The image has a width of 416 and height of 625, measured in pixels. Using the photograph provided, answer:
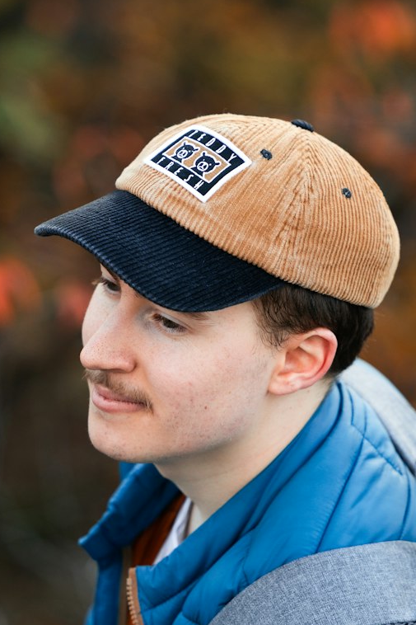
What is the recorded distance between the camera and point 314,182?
155 cm

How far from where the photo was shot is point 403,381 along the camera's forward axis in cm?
492

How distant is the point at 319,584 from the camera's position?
4.80ft

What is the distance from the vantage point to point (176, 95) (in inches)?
262

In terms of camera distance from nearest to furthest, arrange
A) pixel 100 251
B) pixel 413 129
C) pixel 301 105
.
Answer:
pixel 100 251
pixel 413 129
pixel 301 105

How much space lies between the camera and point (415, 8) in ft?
23.0

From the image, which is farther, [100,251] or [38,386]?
[38,386]

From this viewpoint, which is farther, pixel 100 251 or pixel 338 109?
pixel 338 109

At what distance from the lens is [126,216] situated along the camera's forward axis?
1.59m

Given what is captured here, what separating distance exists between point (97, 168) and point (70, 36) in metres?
1.72

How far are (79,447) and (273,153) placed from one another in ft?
20.1

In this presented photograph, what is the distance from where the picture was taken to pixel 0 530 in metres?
5.80

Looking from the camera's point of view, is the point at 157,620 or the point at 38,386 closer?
the point at 157,620

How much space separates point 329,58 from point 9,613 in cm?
432

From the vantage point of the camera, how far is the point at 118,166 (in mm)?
5235

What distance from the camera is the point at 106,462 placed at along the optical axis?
7.01m

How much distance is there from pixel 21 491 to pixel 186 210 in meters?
5.96

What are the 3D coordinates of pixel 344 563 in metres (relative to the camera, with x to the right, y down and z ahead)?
(0.21, 0.38, 1.49)

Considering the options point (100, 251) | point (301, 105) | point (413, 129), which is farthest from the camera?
point (301, 105)

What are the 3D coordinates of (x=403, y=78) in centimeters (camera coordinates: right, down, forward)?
(131, -156, 660)

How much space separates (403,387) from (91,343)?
3.59 meters

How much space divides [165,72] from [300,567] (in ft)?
18.6

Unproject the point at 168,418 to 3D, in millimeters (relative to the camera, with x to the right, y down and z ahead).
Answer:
(-63, 169, 1553)
